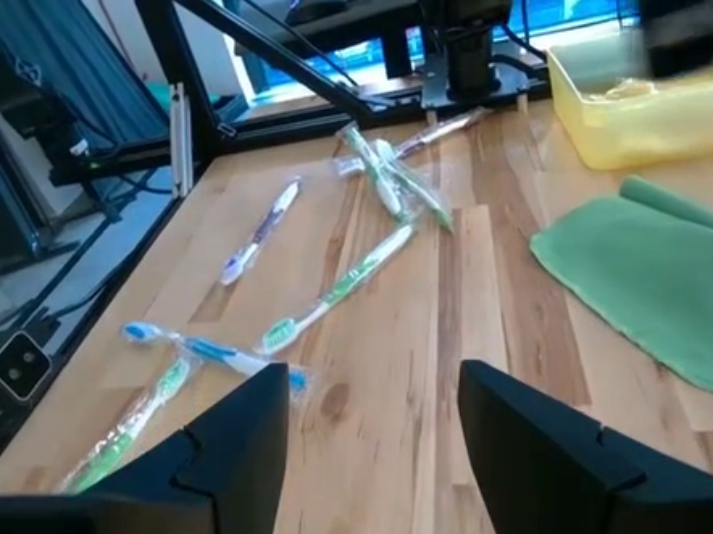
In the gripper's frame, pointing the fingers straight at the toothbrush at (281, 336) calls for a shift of 0.05 m to the left and 0.12 m down.
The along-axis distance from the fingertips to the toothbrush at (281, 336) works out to 0.26 m.
